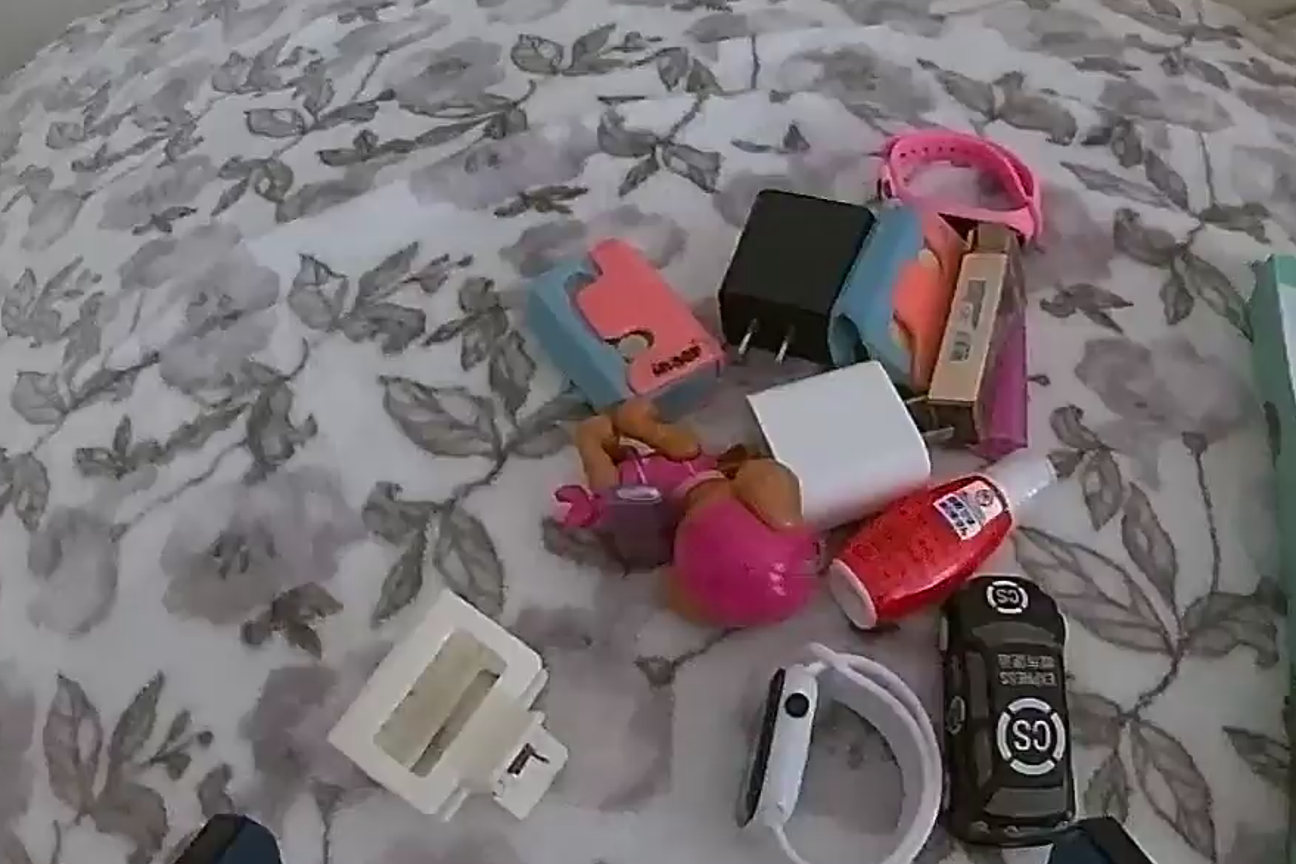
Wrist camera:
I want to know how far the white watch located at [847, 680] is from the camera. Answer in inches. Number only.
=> 8.8
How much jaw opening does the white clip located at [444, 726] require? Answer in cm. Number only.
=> 5.5
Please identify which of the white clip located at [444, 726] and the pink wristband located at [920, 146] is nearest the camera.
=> white clip
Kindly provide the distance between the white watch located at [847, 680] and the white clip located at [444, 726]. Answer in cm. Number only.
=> 10.3
